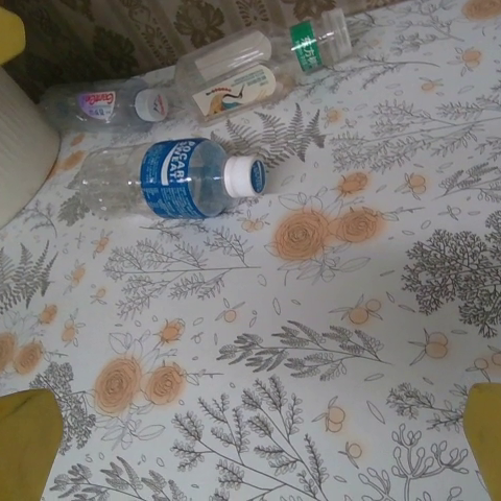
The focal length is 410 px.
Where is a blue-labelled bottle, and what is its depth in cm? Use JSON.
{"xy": [184, 177], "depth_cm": 29.8}
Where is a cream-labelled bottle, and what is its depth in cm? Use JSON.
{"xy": [251, 68], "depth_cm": 36.4}
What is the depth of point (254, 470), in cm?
22.8
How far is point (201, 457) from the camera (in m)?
0.243
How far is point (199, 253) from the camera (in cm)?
33.1
